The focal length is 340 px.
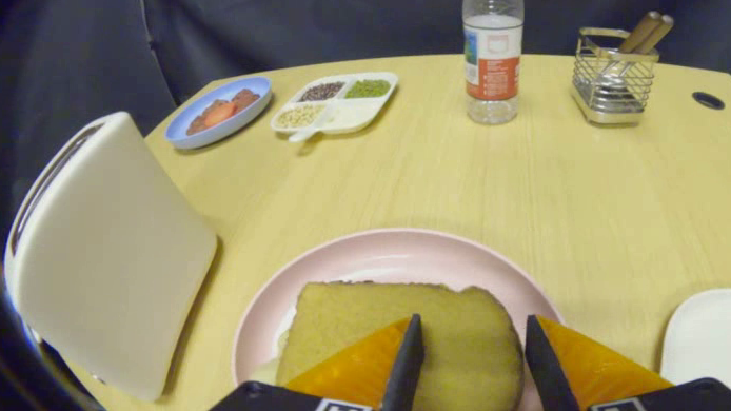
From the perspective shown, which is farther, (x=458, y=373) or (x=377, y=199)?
(x=377, y=199)

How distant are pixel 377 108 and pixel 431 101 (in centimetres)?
7.7

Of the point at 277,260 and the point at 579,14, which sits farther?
the point at 579,14

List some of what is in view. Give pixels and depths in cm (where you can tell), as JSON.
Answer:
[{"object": "pink plate", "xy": [390, 253], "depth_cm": 23.2}, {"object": "white toaster", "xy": [105, 253]}, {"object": "white divided tray", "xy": [335, 102], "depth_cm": 42.8}, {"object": "water bottle", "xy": [492, 37]}]

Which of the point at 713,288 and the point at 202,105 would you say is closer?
the point at 713,288

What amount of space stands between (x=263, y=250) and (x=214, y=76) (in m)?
0.770

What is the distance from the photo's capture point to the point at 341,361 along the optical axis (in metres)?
0.113

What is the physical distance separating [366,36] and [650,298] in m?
0.723

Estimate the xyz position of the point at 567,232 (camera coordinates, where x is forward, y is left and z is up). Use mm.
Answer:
(227, -152, -27)

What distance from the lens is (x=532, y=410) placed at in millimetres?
131

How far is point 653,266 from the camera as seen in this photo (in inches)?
7.00

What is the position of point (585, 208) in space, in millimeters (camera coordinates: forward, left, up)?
(237, -178, -6)

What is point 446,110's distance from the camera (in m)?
0.395

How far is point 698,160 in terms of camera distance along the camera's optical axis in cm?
22.2

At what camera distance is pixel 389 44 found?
0.653 m

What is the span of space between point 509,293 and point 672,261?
13.7cm

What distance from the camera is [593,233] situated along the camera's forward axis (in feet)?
0.712

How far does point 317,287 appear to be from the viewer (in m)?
0.210
